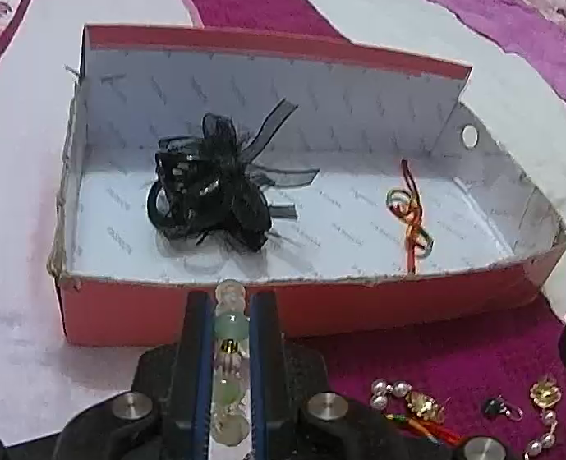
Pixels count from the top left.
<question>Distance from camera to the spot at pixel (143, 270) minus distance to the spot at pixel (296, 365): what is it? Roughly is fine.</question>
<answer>approx. 148 mm</answer>
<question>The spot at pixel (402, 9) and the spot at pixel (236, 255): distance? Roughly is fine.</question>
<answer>approx. 625 mm</answer>
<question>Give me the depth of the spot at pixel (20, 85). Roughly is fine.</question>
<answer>approx. 353 mm</answer>
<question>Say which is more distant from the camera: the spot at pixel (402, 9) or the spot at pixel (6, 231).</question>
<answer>the spot at pixel (402, 9)</answer>
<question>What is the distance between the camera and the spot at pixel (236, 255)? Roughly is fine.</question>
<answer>approx. 268 mm</answer>
